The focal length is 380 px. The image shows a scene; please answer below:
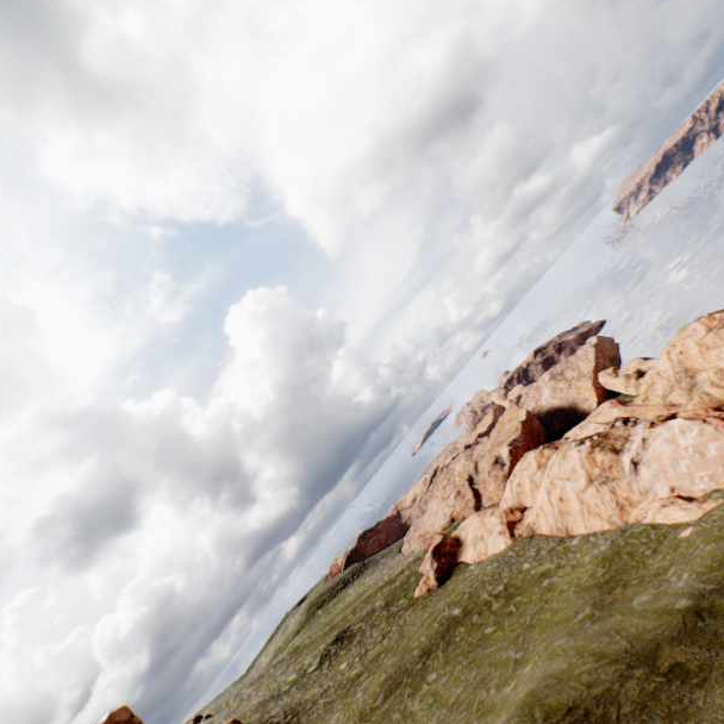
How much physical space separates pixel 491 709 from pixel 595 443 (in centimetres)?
2256

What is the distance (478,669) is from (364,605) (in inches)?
1458

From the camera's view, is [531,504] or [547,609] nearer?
[547,609]

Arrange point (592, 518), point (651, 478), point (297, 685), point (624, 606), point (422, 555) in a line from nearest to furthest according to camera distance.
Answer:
point (624, 606) → point (651, 478) → point (592, 518) → point (297, 685) → point (422, 555)

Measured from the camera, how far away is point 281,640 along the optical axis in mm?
76884

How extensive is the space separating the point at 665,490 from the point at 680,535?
18.2ft

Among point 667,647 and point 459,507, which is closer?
point 667,647

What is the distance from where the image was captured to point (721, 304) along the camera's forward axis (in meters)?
65.6

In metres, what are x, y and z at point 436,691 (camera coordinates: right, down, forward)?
(4.72, 20.88, 23.75)

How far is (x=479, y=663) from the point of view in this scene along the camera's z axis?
77.2 feet

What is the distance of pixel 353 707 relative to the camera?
28390mm

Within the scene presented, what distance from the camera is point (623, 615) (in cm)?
1706

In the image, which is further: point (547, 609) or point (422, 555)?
point (422, 555)

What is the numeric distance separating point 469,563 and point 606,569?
25.5 metres

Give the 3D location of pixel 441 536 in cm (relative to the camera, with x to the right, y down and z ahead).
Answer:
(1185, 2616, 5634)

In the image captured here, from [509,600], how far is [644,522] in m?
11.3

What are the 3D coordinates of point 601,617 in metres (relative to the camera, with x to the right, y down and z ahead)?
(11.72, 12.51, 18.32)

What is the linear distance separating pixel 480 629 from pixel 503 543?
49.4 ft

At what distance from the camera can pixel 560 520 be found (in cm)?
3391

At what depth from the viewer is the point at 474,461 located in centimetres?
7685

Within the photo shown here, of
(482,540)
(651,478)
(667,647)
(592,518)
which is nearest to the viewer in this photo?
(667,647)

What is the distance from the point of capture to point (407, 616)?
41603 millimetres

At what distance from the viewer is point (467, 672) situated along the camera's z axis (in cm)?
2349
